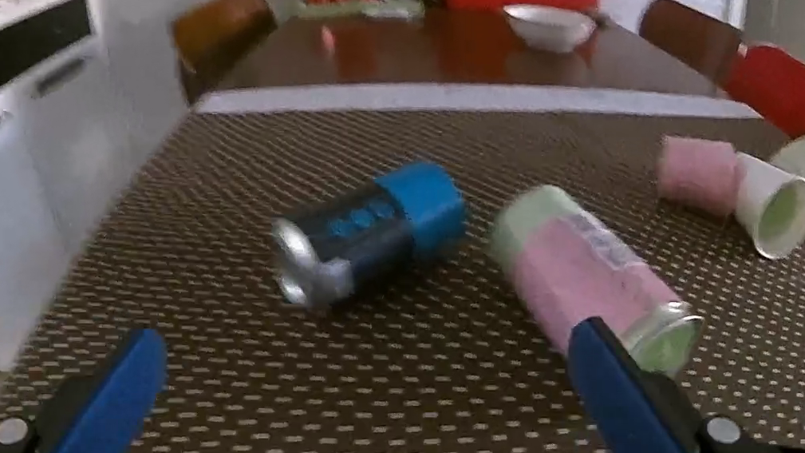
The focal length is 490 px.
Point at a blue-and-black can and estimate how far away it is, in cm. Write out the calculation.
Pixel: (345, 244)
Edges: (351, 193), (385, 276)
Span in the image = sqrt((385 - 351)^2 + (276 - 193)^2) = 90 px
Actual span ≈ 5.4 cm
Distance = focal length * actual span / span in the image = 490 * 5.4 / 90 = 29.4 cm
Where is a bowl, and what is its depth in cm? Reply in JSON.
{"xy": [544, 28], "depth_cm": 80.4}
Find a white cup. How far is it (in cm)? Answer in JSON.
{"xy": [775, 201], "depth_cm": 31.8}
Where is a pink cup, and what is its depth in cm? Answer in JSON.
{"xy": [700, 172], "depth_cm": 35.4}
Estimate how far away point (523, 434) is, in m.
0.222
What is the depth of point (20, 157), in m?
1.065
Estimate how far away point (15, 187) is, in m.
1.047
